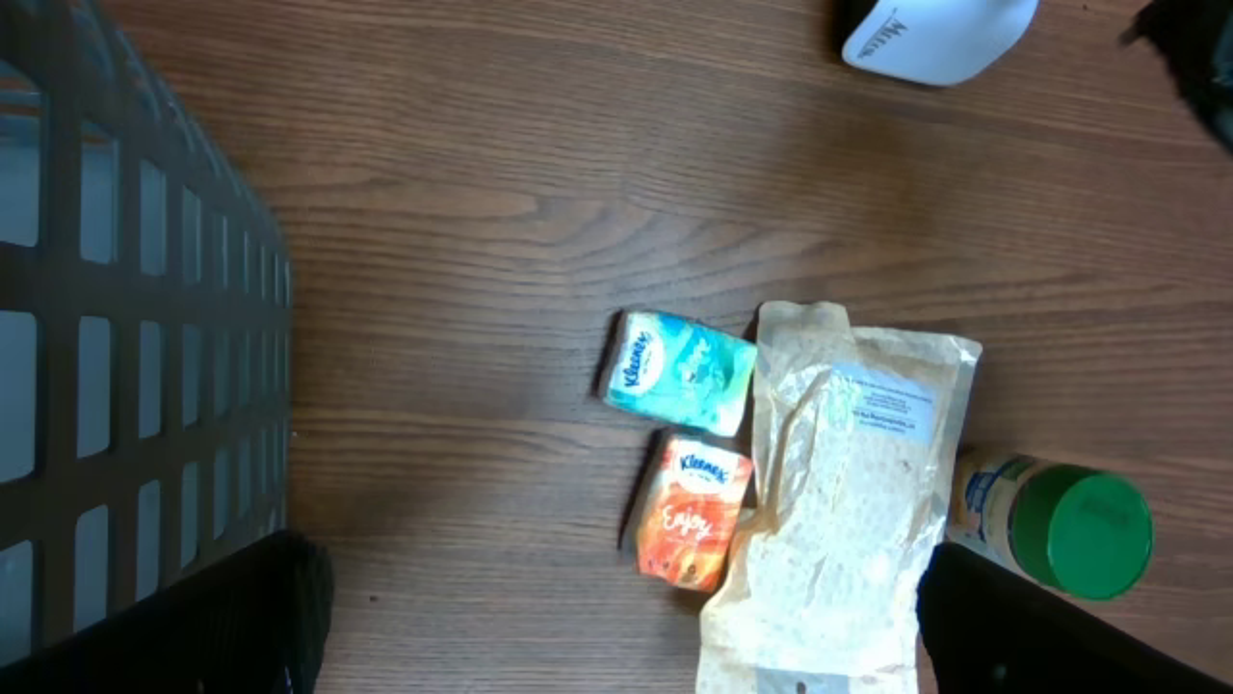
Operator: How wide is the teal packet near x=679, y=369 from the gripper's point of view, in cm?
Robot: 5 cm.
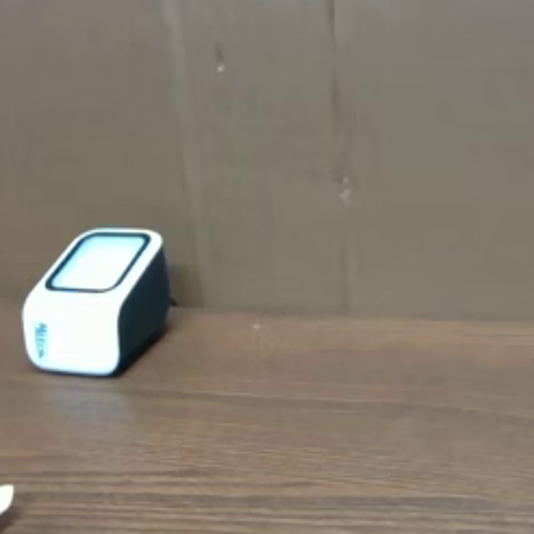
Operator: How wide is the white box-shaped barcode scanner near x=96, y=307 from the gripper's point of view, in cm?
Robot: 12 cm.
